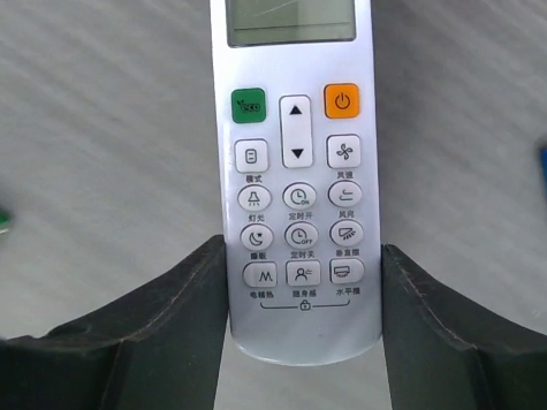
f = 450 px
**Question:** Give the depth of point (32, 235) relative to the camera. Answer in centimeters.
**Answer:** 19.2

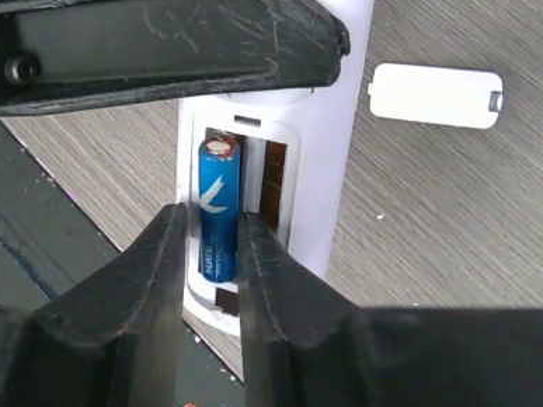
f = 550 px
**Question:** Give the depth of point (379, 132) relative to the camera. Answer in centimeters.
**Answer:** 28.9

